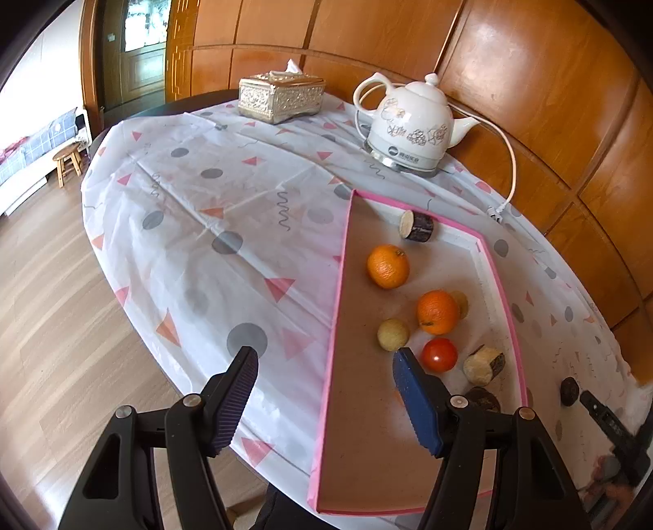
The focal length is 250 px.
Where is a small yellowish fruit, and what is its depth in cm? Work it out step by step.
Location: (393, 334)
Endpoints: (380, 346), (403, 323)
Apparent size = √((403 - 380)² + (346 - 323)²) = 33 px
Physical size ≈ 2.5 cm
Distance = focal length × physical size / apparent size = 250 × 2.5 / 33 = 18.9 cm
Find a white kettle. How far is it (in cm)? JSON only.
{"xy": [412, 126], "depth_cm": 33.3}
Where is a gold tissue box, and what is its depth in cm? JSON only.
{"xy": [282, 98], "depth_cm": 39.0}
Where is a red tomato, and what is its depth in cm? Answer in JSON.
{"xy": [439, 355], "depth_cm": 17.6}
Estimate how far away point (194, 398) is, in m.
0.07
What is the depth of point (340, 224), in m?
0.28
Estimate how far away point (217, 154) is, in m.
0.32
